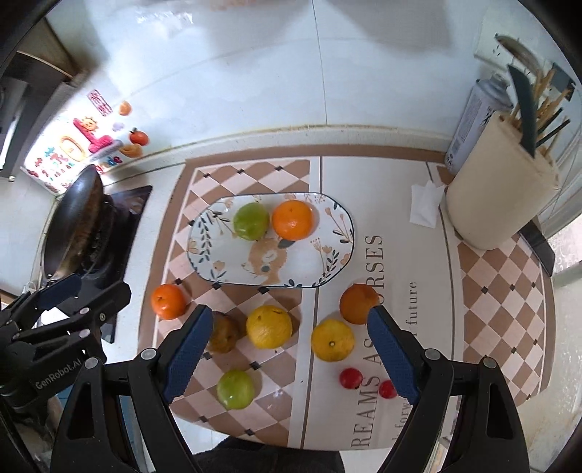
**Compared with the spot now at the image centre, does the white tissue at (x=423, y=203) slip out of the picture later or earlier when the camera turns left?**
earlier

**A crop window starts centred on the image; to bring it closer to the white tissue at (x=423, y=203), should it slide left or right?**
right

